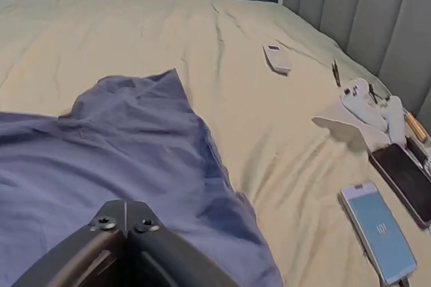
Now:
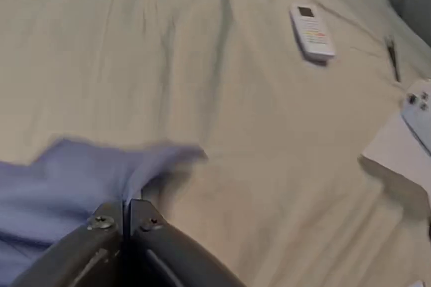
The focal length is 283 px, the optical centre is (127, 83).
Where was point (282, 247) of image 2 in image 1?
[271, 152]
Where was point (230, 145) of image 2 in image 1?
[231, 106]
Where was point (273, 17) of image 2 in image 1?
[252, 50]
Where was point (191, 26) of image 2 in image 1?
[198, 52]
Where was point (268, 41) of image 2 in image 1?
[249, 62]
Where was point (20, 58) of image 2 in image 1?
[81, 59]
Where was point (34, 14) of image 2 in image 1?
[83, 36]
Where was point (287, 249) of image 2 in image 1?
[274, 153]
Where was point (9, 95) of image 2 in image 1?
[78, 78]
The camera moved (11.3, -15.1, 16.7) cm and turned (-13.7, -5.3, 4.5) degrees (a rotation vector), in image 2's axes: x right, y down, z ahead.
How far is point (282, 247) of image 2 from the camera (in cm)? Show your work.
Same point in image 1: (271, 152)
Lens distortion: too large to triangulate
Estimated depth ≈ 19.9 cm
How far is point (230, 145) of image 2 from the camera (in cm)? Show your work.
Same point in image 1: (231, 106)
Lens distortion: too large to triangulate
Estimated depth ≈ 28.1 cm
